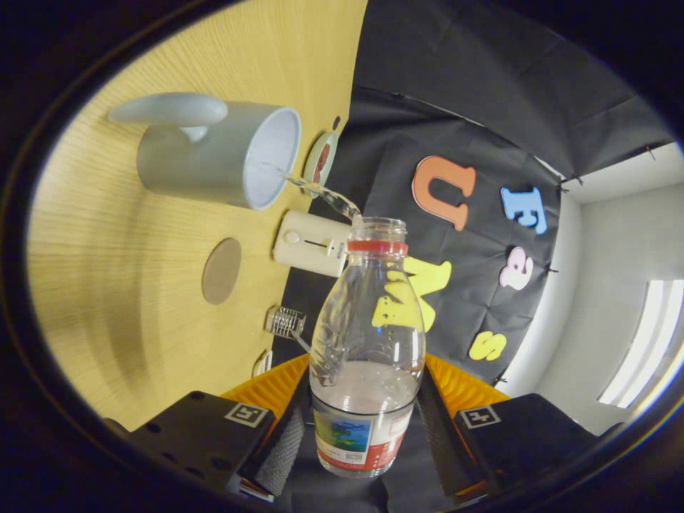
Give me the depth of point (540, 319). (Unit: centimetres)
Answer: 105.6
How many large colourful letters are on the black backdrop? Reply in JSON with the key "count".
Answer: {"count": 5}
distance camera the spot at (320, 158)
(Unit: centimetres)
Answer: 51.8
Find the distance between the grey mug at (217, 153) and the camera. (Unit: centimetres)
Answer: 8.8
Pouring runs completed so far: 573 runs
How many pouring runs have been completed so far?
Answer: 573 runs have been completed so far.
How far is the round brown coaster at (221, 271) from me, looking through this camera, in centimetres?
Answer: 26.9
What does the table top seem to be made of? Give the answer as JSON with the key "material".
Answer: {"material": "wood"}
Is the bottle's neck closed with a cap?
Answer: No, the neck of the bottle is open.
